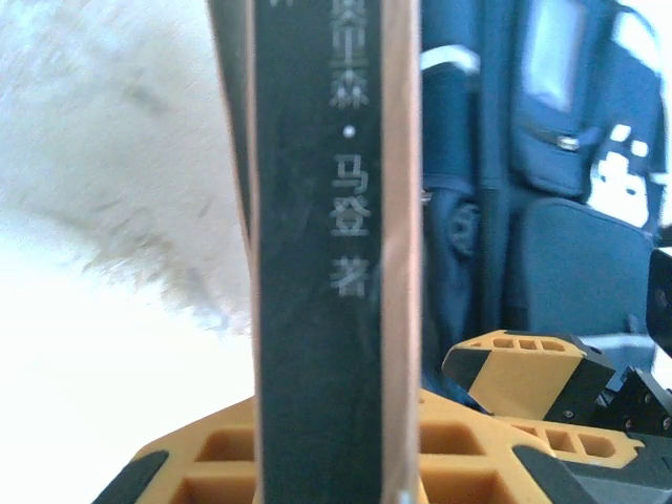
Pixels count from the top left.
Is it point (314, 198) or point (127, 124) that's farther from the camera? Point (127, 124).
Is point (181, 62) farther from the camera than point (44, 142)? Yes.
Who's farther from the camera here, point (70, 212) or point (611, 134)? Point (611, 134).
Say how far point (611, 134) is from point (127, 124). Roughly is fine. Approx. 0.37 m.
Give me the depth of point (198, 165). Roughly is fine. Approx. 0.20 m.
